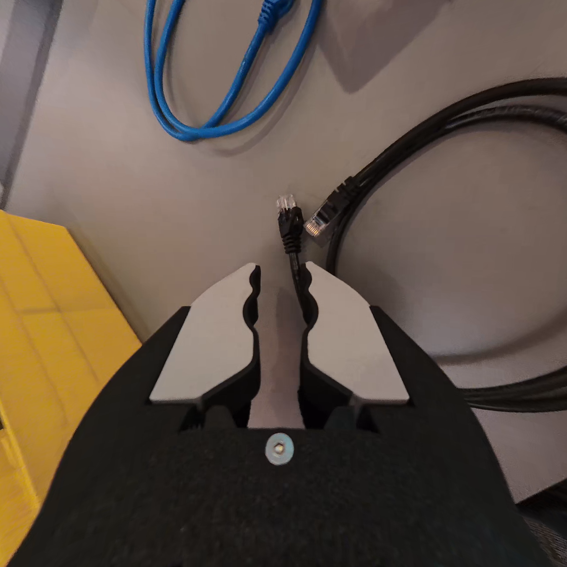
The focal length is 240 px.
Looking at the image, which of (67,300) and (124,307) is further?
(124,307)

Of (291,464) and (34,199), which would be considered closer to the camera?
(291,464)

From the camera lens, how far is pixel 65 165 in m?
0.281

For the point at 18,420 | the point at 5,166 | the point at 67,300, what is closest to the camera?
the point at 18,420

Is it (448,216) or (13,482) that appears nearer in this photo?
(448,216)

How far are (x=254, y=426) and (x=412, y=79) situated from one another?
0.253 meters

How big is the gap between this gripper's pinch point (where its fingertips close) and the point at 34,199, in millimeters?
382

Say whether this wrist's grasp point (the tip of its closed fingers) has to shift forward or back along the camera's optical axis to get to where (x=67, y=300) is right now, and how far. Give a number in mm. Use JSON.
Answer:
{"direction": "forward", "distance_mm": 71}

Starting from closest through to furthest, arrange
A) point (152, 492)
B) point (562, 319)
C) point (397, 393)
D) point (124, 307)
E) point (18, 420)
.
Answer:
1. point (152, 492)
2. point (397, 393)
3. point (562, 319)
4. point (18, 420)
5. point (124, 307)

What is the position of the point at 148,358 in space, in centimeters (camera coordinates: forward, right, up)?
(7.3, -4.1, -2.3)

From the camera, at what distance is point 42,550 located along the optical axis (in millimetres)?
40

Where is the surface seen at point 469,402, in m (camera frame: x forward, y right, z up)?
(0.126, 0.098, -0.063)

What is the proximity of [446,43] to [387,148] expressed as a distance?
0.061 meters

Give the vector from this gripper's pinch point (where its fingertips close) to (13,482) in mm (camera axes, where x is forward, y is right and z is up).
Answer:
(122, -301, -232)

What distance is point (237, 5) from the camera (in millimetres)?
176

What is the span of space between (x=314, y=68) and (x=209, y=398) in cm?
19.8

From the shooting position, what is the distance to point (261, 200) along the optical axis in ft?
0.577

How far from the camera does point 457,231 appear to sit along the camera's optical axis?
0.128 m

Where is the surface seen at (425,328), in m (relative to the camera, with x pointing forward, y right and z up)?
(0.136, 0.081, -0.026)

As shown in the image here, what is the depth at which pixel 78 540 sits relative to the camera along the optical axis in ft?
0.125

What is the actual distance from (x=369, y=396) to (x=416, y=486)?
20 millimetres

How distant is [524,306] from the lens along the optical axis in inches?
4.63

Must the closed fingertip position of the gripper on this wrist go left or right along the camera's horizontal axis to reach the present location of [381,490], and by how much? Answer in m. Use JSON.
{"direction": "right", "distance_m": 0.019}

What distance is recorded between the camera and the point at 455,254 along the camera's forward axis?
0.129 metres

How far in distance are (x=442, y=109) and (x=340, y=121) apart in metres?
0.055

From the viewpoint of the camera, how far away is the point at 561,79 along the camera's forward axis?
0.340 ft

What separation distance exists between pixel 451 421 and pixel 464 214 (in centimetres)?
11.3
